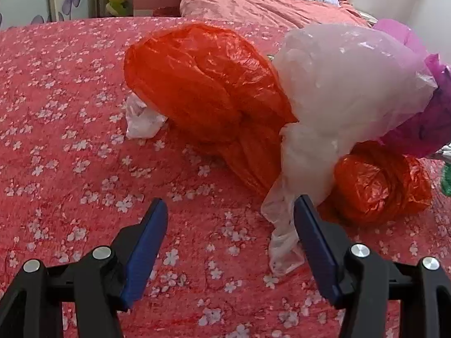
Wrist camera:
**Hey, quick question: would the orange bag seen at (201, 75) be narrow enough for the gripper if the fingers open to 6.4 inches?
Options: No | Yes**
Yes

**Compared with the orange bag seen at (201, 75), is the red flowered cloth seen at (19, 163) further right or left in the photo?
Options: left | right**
left

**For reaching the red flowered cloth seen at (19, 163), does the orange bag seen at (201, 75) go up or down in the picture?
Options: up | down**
down

